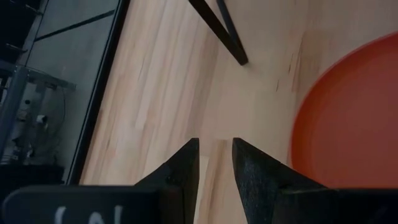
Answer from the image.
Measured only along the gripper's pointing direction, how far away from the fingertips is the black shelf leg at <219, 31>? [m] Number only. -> 0.122
